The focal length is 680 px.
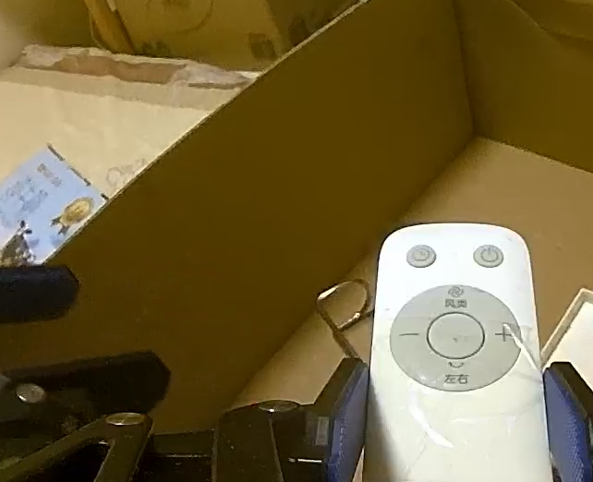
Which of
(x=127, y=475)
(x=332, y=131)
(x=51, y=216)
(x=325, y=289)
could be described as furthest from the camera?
(x=51, y=216)

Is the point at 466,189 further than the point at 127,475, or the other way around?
the point at 466,189

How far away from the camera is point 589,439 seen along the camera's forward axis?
9.3cm

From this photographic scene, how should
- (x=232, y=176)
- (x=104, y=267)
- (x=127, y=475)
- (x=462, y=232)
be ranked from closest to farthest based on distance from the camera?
(x=127, y=475)
(x=462, y=232)
(x=104, y=267)
(x=232, y=176)

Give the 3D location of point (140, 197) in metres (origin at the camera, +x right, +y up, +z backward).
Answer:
(-0.059, 0.016, -0.258)

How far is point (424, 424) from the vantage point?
5.15 inches

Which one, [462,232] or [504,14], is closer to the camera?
[462,232]

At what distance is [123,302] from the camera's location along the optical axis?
0.871 feet

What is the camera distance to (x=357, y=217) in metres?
0.354

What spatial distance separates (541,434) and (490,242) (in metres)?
0.053

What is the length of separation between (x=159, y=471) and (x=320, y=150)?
24.3 centimetres

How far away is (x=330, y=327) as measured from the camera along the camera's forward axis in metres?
0.343

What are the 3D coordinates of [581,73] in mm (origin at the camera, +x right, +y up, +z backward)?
(140, 84, -317)

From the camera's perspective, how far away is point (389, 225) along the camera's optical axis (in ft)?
1.234

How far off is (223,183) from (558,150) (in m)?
0.196

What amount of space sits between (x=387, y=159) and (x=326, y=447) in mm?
271

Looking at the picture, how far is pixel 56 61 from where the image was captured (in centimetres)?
142.5

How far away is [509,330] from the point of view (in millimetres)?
142

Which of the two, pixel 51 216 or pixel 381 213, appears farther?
pixel 51 216

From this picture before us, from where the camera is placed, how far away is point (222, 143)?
0.278 metres

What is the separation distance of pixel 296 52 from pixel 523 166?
162 millimetres

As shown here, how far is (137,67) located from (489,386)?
122.7 centimetres

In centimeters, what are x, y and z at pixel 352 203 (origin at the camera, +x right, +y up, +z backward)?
(2.8, 1.9, -34.7)
